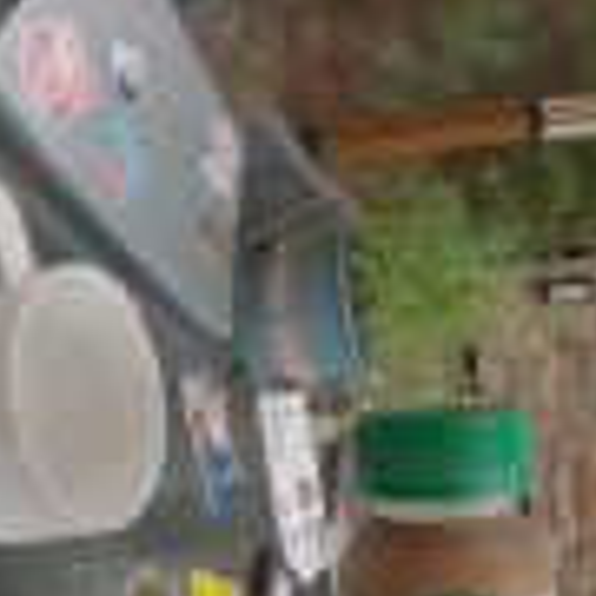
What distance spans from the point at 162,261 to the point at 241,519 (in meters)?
0.228

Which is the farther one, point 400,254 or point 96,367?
point 400,254

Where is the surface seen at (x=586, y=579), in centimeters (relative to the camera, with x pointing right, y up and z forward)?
(184.4, -182.9, 313.1)

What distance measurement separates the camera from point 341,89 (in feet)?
10.770

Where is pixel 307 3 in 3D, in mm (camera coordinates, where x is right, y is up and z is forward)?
(-51, 1945, 3463)

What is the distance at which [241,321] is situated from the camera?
52.6 cm

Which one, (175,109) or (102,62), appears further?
(175,109)

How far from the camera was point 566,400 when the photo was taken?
321.4 cm

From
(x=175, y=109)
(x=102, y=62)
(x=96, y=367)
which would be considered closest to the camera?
(x=96, y=367)

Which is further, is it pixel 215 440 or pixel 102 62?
pixel 215 440

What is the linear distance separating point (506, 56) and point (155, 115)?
245.3 cm

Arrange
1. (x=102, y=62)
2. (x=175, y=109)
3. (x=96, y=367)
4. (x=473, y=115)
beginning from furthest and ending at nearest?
(x=473, y=115)
(x=175, y=109)
(x=102, y=62)
(x=96, y=367)

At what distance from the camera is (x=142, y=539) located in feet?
1.071

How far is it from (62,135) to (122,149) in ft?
0.215

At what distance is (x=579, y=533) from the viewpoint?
3160 mm

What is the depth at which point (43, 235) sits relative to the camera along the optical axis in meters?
0.293

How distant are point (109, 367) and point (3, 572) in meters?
0.108

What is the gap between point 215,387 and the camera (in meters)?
0.480

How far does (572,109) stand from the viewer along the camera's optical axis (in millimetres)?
2321

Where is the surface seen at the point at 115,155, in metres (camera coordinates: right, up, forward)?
(-0.115, 0.090, 0.338)

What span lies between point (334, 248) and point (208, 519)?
24.8 cm

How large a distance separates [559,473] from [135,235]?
3517 mm

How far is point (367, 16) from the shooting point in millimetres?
3272
